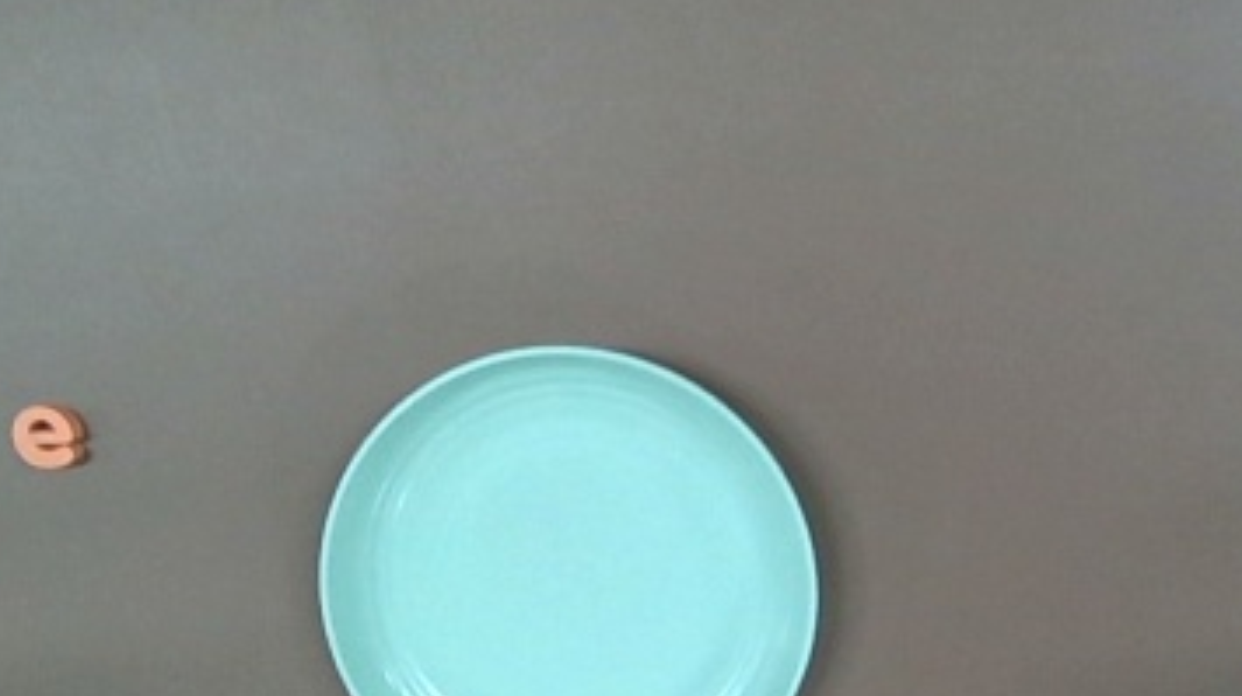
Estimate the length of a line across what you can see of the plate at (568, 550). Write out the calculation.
Real span ≈ 20.0 cm
Opposite edges: (320, 587), (816, 587)
Span in the image = 816 - 320 = 496 px
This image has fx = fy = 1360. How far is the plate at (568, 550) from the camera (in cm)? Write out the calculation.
Depth = focal length × real span / span in the image = 1360 × 20.0 / 496 = 54.8 cm
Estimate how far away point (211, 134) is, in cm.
52.5
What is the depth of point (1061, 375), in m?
0.54
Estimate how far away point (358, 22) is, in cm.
51.5
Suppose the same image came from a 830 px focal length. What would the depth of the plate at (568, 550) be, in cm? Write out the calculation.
Depth = focal length × real span / span in the image = 830 × 20.0 / 496 = 33.5 cm
